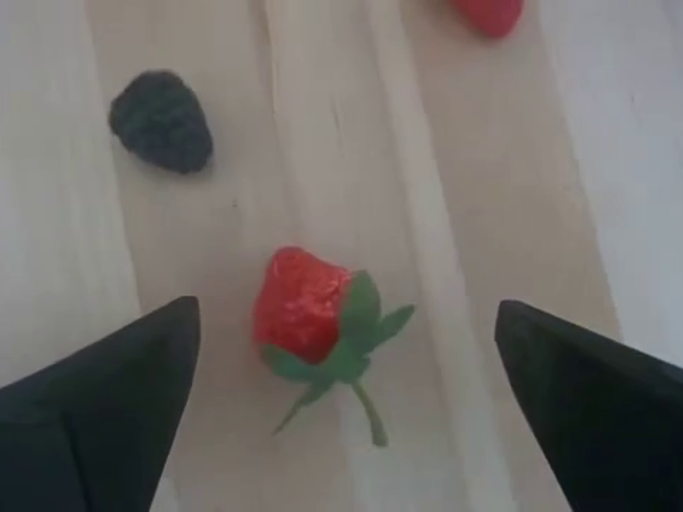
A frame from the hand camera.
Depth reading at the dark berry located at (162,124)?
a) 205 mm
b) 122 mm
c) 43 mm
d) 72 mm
b
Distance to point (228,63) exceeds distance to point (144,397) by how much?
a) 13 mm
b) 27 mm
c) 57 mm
c
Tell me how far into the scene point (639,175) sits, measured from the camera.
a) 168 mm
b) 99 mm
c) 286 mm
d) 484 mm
a
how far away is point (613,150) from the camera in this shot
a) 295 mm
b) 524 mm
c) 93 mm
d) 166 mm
d
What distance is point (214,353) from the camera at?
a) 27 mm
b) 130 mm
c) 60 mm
b
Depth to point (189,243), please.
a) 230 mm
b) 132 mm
b
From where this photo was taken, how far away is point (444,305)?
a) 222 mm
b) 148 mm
b
